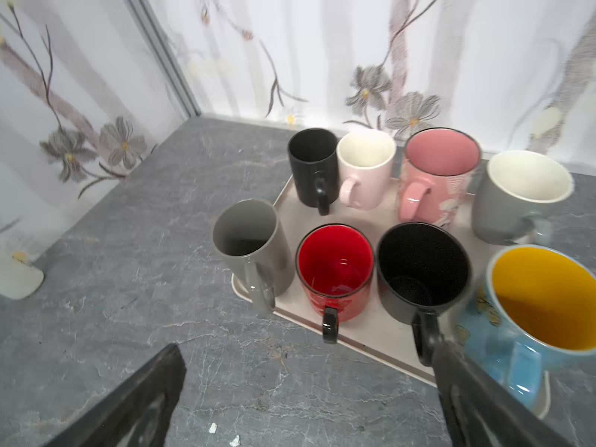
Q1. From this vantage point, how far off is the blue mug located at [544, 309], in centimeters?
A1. Around 23.4 cm.

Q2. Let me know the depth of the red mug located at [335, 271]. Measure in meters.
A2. Somewhere near 0.350 m.

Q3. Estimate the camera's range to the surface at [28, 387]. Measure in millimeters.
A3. The camera is 356 mm from the surface at [28, 387].

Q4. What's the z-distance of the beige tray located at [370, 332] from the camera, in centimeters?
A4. About 31.3 cm.

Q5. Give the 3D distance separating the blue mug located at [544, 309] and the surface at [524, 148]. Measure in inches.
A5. Around 13.4 in.

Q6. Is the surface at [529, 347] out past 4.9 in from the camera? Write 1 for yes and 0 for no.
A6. 1

